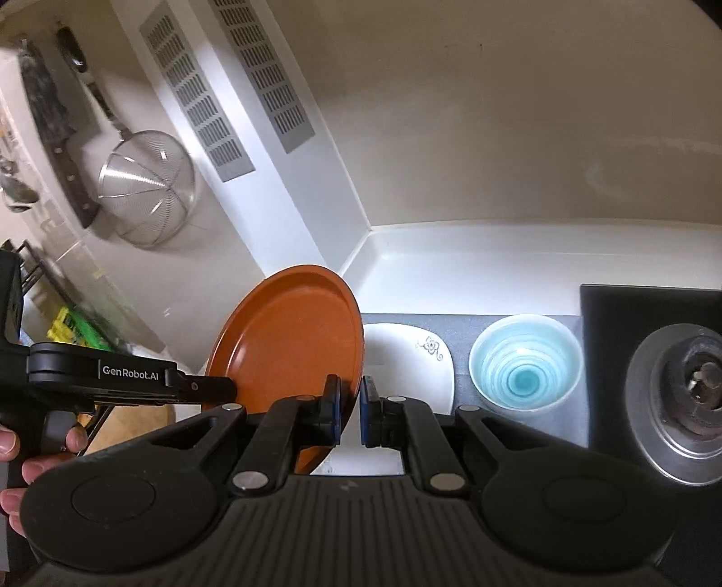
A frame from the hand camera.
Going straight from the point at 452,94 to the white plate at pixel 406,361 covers 0.35 m.
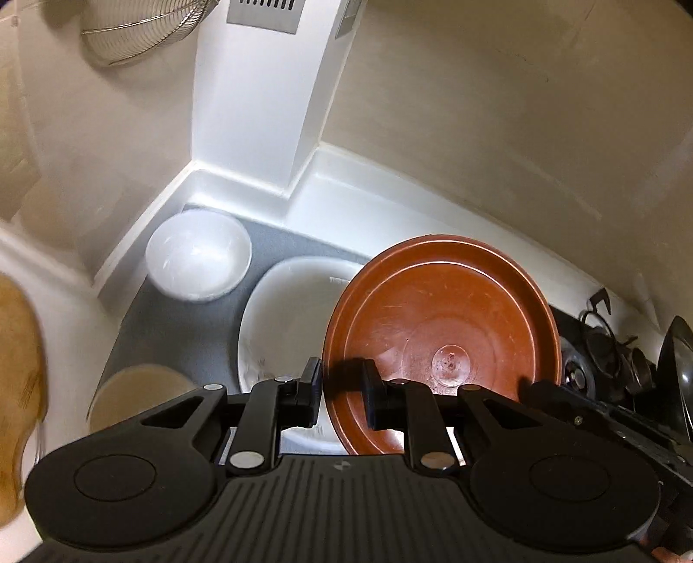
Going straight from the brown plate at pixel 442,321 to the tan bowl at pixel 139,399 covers 0.25 m.
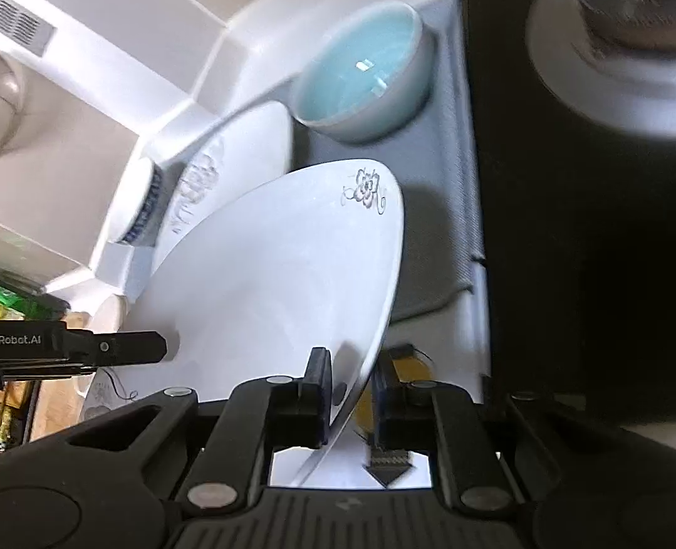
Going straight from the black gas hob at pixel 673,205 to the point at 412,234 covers 0.15 m.
